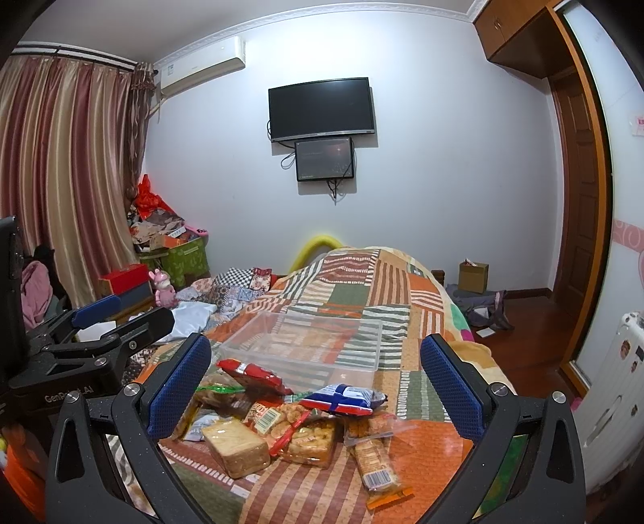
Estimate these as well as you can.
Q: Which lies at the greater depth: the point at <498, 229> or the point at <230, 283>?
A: Probably the point at <498, 229>.
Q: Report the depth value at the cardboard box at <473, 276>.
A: About 4.5 ft from the camera.
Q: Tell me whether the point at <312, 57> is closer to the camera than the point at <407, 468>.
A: No.
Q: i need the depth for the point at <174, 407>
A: It's roughly 0.2 ft from the lens.
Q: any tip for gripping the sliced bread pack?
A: Grip gently so it doesn't get crushed
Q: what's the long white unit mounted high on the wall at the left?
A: It's a wall-mounted air conditioner.
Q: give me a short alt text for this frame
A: Two robot grippers over packaged snacks on a bed
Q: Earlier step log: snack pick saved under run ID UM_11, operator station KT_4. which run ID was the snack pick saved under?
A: UM_11
